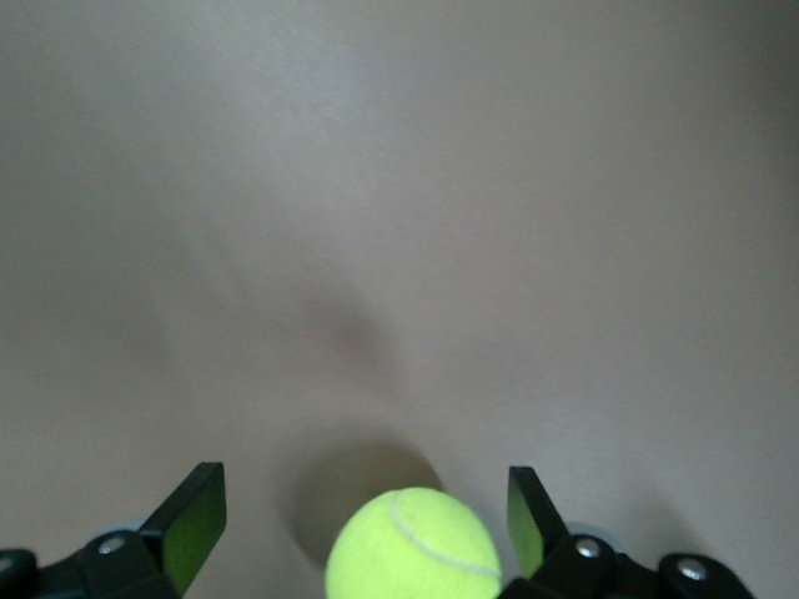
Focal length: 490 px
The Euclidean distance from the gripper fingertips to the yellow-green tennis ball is 1.0 inches.
